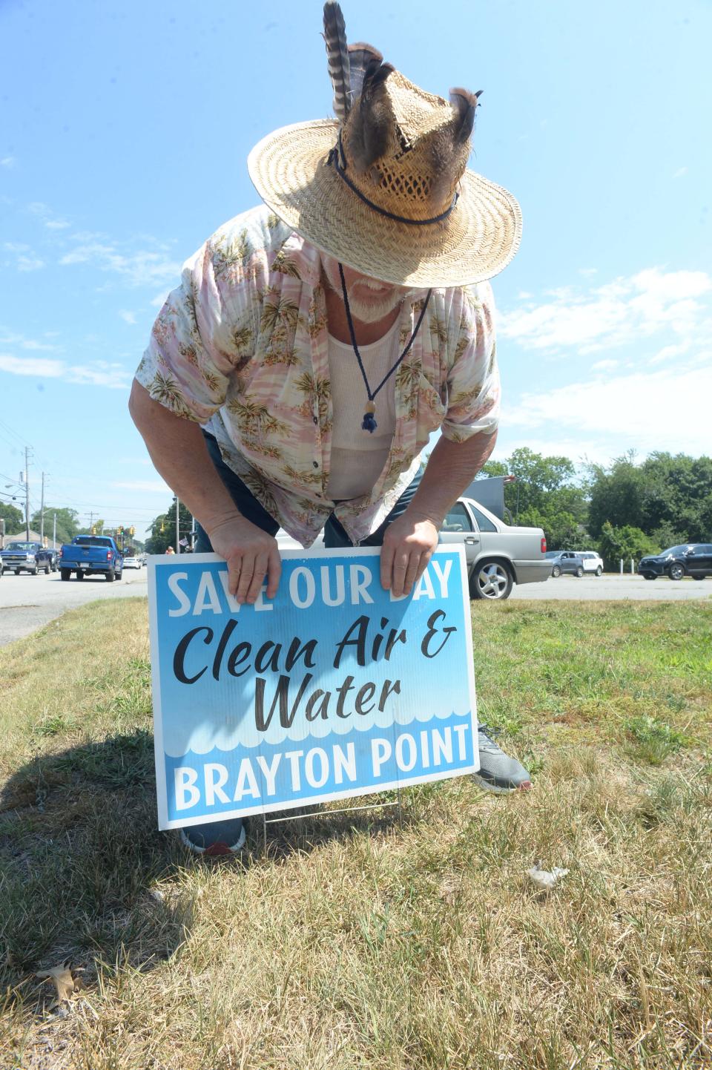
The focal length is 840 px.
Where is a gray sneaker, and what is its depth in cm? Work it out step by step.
Position in the image: (498, 765)
Opposite edges: (478, 726), (513, 791)
Size in the image = sqrt((513 - 478)**2 + (791 - 726)**2) = 74 px
Real size ~ 14.8 cm
Distance from the camera = focal length * real size / size in the image = 840 * 14.8 / 74 = 168.0 cm
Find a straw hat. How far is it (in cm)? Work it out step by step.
Position in the image: (389, 182)
Opposite edges: (285, 126), (513, 254)
Size in the image = sqrt((513 - 285)**2 + (254 - 126)**2) = 261 px
Real size ~ 38.1 cm
Distance from the camera = focal length * real size / size in the image = 840 * 38.1 / 261 = 122.6 cm
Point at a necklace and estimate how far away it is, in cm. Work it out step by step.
Position in the image: (371, 394)
Opposite edges: (339, 263), (375, 428)
Size in the image = sqrt((375 - 339)**2 + (428 - 263)**2) = 169 px
Real size ~ 30.6 cm
Distance from the camera = focal length * real size / size in the image = 840 * 30.6 / 169 = 152.1 cm
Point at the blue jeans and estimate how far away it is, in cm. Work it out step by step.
Position in the image: (271, 527)
Opposite edges: (210, 845), (274, 518)
Size in the image = sqrt((274 - 210)**2 + (845 - 518)**2) = 333 px
Real size ~ 68.5 cm
Distance from the camera = focal length * real size / size in the image = 840 * 68.5 / 333 = 172.8 cm
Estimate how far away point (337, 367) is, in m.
1.458
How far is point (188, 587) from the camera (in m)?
1.451
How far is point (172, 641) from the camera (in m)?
1.432
